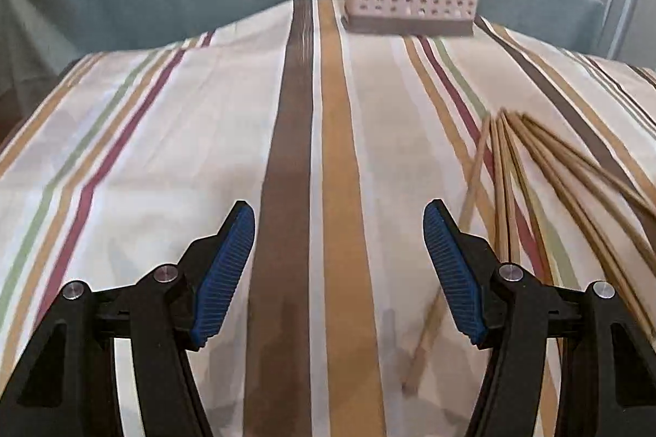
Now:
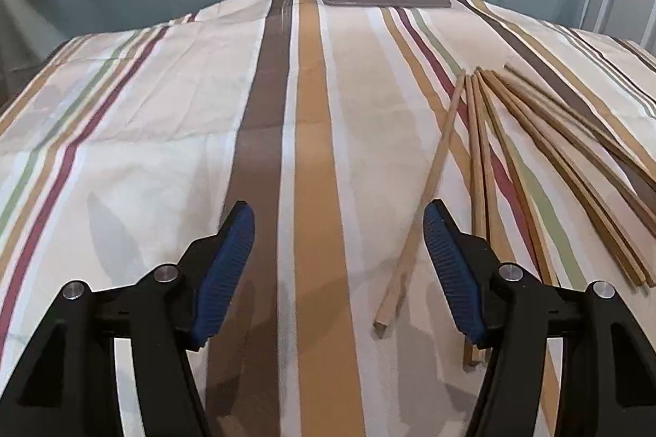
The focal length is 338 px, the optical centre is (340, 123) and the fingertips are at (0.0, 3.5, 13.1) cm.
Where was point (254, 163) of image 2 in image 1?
[280, 215]
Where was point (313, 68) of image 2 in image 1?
[336, 105]
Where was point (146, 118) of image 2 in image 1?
[166, 160]
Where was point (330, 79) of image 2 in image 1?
[355, 118]
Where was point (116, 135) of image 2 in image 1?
[134, 177]
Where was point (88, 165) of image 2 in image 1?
[107, 209]
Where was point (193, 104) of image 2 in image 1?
[214, 144]
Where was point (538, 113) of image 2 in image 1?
[560, 160]
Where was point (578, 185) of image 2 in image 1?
[595, 240]
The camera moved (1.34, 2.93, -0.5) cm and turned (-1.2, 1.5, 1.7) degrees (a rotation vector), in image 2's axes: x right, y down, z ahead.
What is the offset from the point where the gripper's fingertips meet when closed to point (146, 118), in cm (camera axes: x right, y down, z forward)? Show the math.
Match in image 1: (166, 160)
Lens distortion: too large to triangulate
Depth ≈ 22.6 cm
Right of the camera ≈ -14.7 cm
Down from the camera ≈ -0.3 cm
Offset = (right, down, depth) − fingertips = (-14.7, -0.3, 22.6) − (0.0, 3.5, 13.1) = (-14.7, -3.8, 9.5) cm
Is that point where the fingertips would close? no
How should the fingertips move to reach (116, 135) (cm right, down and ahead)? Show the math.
Match in image 1: (134, 177)
Lens distortion: too large to triangulate
Depth ≈ 20.7 cm
Right of the camera ≈ -16.4 cm
Down from the camera ≈ 0.9 cm
Offset = (right, down, depth) − fingertips = (-16.4, 0.9, 20.7) − (0.0, 3.5, 13.1) = (-16.4, -2.6, 7.6) cm
Is that point where the fingertips would close? no
